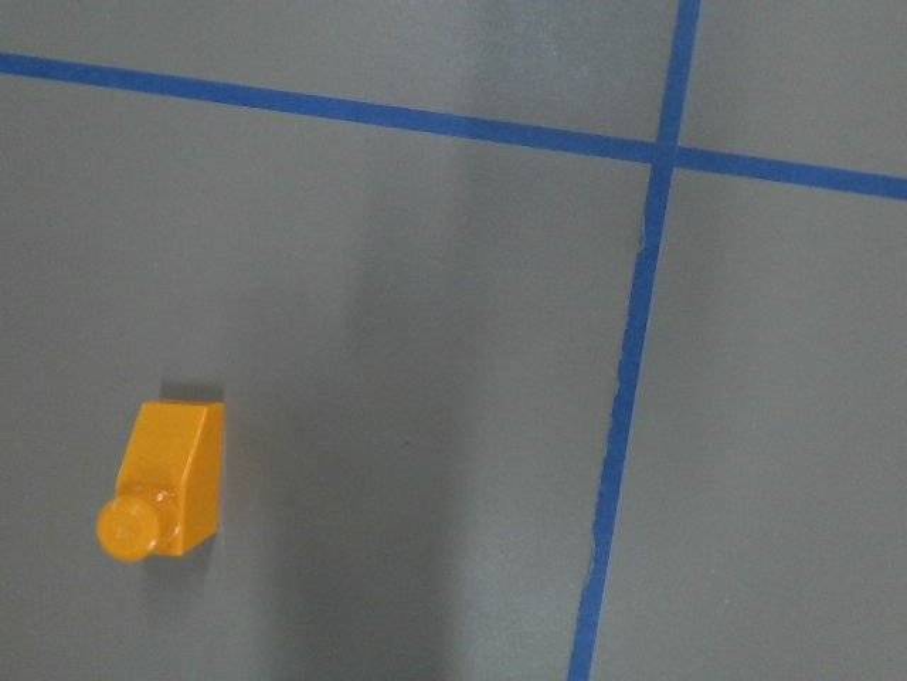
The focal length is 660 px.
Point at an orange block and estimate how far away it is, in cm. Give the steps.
Pixel: (162, 511)
Edges: (155, 552), (164, 402)
Size in the image = sqrt((164 - 155)^2 + (552 - 402)^2) = 150 px
Physical size: about 6.7 cm
Distance from the camera = focal length * physical size / size in the image = 660 * 6.7 / 150 = 29.5 cm
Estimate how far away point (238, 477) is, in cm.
31.9
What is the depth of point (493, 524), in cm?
31.3
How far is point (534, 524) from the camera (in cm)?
31.2
